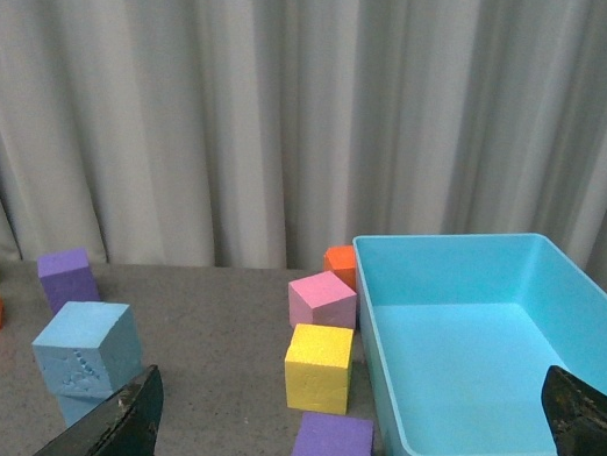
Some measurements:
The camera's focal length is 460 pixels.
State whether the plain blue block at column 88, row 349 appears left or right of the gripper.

Left

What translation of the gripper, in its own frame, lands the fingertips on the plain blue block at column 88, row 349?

Left 18.2 cm, down 16.7 cm, forward 21.3 cm

